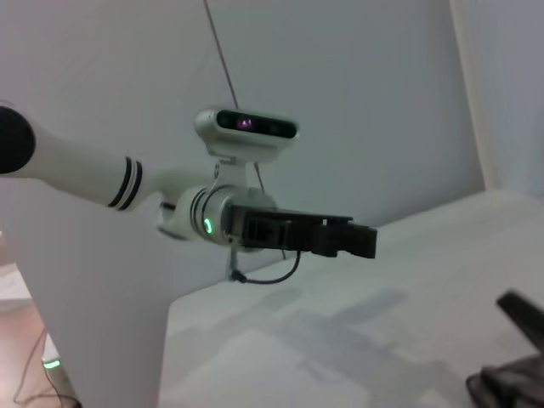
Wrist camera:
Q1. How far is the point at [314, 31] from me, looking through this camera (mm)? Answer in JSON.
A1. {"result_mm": 769}

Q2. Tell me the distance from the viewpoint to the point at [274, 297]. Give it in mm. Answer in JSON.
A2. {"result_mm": 710}

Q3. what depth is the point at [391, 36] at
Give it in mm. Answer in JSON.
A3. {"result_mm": 798}

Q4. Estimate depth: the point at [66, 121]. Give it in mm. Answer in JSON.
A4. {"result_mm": 721}

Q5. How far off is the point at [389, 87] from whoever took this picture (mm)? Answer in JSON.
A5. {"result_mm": 820}

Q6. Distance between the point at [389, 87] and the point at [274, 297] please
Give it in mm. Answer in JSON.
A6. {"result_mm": 379}

